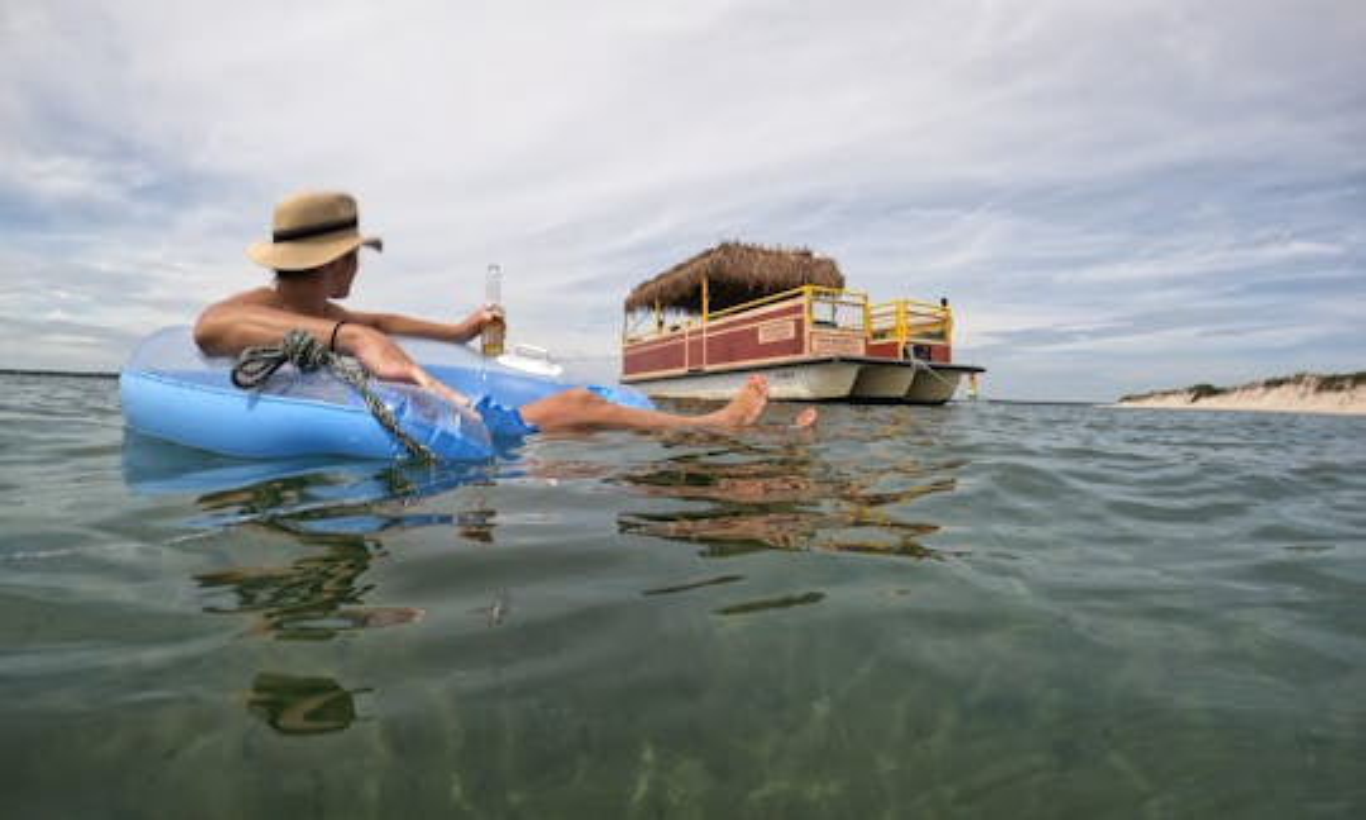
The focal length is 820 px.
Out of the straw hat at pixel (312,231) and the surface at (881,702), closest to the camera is the surface at (881,702).
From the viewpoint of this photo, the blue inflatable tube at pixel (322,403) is 164 cm away.
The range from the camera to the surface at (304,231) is 180 cm.
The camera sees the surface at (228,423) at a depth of 170 cm.
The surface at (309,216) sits 180 cm from the camera.
